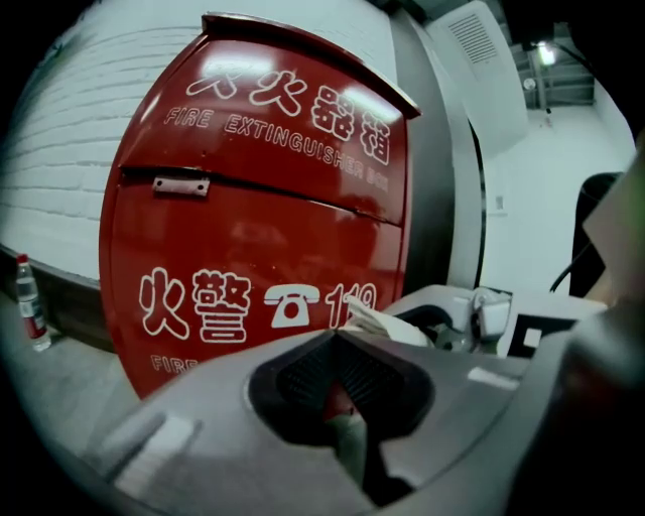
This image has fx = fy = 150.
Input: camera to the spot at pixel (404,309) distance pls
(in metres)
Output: About 0.148 metres.
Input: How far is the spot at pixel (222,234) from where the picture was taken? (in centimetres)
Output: 9.8 centimetres.
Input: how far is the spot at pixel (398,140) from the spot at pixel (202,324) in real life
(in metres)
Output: I'd say 0.311 metres.
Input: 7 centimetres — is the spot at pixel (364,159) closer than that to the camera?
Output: nope
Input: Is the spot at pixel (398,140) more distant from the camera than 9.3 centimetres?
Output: yep
